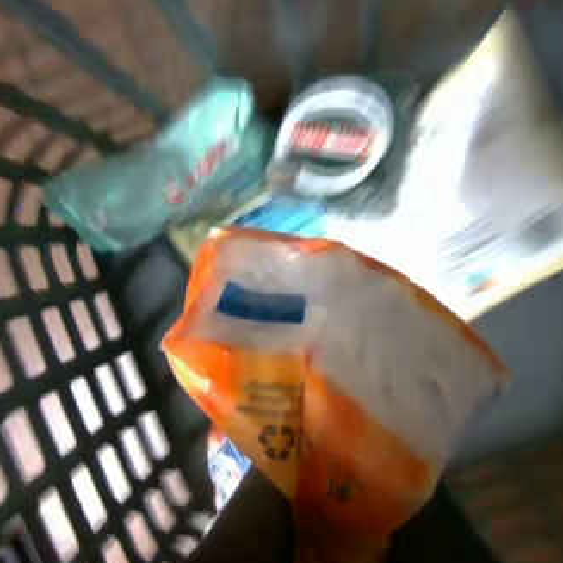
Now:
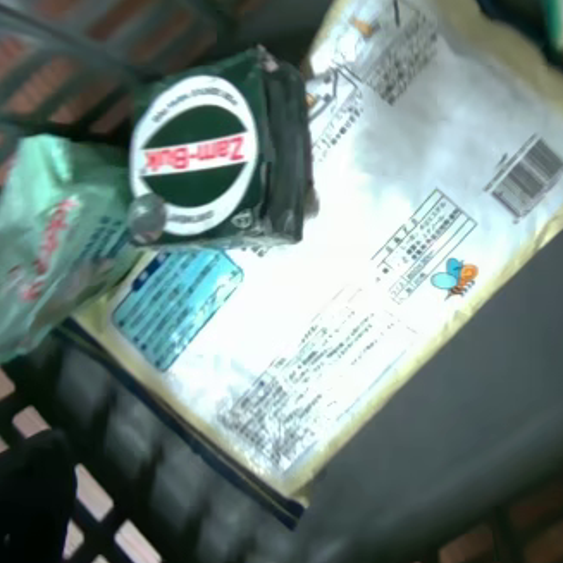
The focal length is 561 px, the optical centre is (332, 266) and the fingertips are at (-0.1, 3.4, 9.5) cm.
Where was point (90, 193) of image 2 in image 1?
[245, 144]
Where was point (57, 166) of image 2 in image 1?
[240, 118]
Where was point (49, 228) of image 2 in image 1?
[207, 157]
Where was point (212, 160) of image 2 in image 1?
[343, 150]
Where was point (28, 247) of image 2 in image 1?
[185, 165]
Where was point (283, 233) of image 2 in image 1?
[377, 211]
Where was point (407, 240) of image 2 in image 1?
[457, 244]
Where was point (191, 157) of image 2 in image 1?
[329, 143]
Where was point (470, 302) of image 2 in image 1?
[483, 302]
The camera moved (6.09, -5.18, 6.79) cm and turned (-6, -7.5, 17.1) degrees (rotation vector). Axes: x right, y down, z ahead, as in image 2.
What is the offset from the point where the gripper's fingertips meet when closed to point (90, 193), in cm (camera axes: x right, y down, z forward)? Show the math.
In image 1: (245, 144)
Lens distortion: small
Without the rotation = (245, 144) rotated by (6, 7.5, -17.1) degrees = (276, 105)
Shift in x = 276 − 90 = 186 px
Pixels from centre = 276 − 332 = -56 px
Depth = (focal length × move right − pixels from centre × move ahead) ÷ shift = (561 × 6.09 − (-56) × 6.79) ÷ 186 = (3416.49 − (-380.24)) ÷ 186 = 3796.73 ÷ 186 = 20.4 cm
Right of the camera = (x − centre x) × depth ÷ focal length = (90 − 332) × 20.4 ÷ 561 = -8.8 cm
Down from the camera = (y − centre y) × depth ÷ focal length = (193 − 266) × 20.4 ÷ 561 = -2.7 cm
Offset = (right, down, depth) − fingertips = (-8.8, -2.7, 20.4) − (-0.1, 3.4, 9.5) = (-8.7, -6.1, 10.9) cm
If I closed now, would that point be between the fingertips? no
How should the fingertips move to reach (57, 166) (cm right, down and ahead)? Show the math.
In image 1: (240, 118)
Lens distortion: small
Without the rotation = (240, 118) rotated by (6, 7.5, -17.1) degrees = (263, 81)
Shift in x = 263 − 57 = 206 px
Pixels from centre = 263 − 332 = -69 px
Depth = (focal length × move right − pixels from centre × move ahead) ÷ shift = (561 × 6.09 − (-69) × 6.79) ÷ 206 = (3416.49 − (-468.51)) ÷ 206 = 3885 ÷ 206 = 18.9 cm
Right of the camera = (x − centre x) × depth ÷ focal length = (57 − 332) × 18.9 ÷ 561 = -9.3 cm
Down from the camera = (y − centre y) × depth ÷ focal length = (166 − 266) × 18.9 ÷ 561 = -3.4 cm
Offset = (right, down, depth) − fingertips = (-9.3, -3.4, 18.9) − (-0.1, 3.4, 9.5) = (-9.2, -6.8, 9.4) cm
If I closed now, would that point be between the fingertips? no
